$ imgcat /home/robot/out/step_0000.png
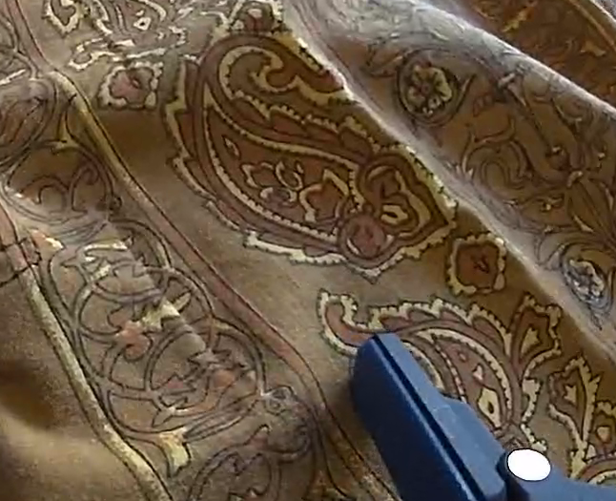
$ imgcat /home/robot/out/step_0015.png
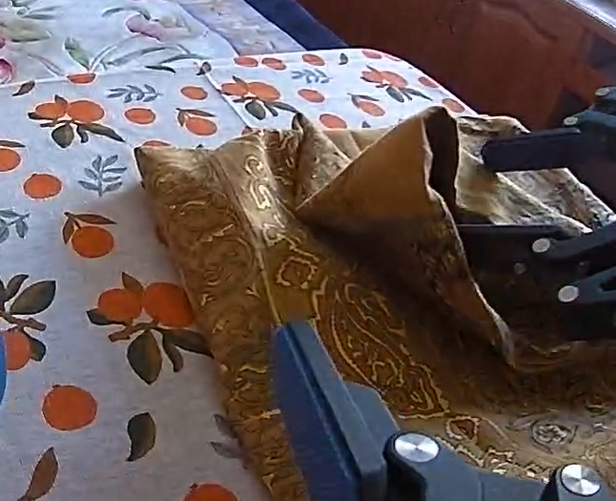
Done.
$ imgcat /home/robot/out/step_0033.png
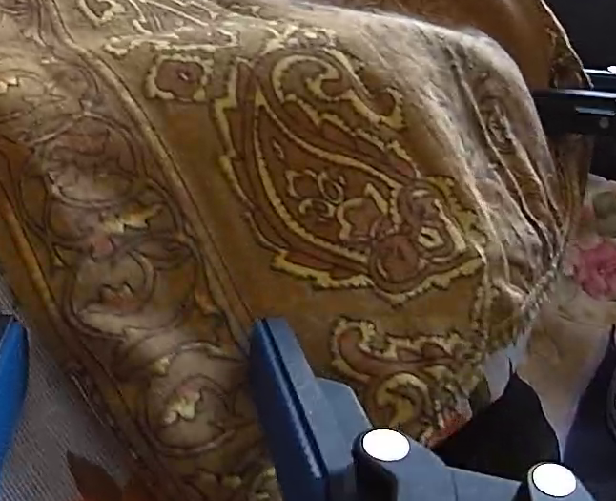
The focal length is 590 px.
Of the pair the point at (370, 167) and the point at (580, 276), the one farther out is the point at (580, 276).
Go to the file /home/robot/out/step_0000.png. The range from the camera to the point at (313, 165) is 15 cm.
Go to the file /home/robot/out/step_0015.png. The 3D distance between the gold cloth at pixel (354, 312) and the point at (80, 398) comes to 11 cm.
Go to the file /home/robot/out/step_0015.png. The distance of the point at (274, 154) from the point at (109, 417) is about 15 cm.
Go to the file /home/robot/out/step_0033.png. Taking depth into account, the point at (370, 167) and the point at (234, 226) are 4 cm apart.
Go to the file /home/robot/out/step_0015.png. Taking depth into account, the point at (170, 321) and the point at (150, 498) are 8 cm apart.
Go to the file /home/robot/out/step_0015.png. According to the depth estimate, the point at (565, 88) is 134 cm from the camera.
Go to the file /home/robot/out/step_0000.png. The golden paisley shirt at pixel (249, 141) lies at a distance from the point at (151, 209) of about 3 cm.
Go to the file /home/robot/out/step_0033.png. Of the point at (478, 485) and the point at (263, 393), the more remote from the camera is the point at (263, 393).
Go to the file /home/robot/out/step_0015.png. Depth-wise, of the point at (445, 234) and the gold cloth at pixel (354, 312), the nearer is the point at (445, 234).
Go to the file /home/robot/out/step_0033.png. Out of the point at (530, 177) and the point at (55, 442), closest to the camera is the point at (55, 442).
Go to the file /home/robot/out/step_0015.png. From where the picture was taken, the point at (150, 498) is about 19 cm away.
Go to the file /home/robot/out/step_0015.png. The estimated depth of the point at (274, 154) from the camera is 30 cm.
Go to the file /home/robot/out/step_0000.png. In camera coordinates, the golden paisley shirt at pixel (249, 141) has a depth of 15 cm.
